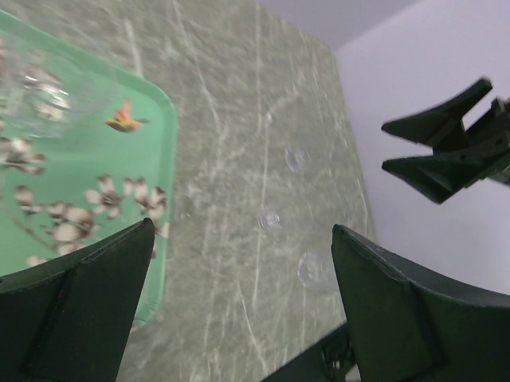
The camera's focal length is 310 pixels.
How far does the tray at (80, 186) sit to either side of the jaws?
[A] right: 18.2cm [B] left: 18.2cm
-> B
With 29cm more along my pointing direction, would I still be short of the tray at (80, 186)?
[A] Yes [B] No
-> B
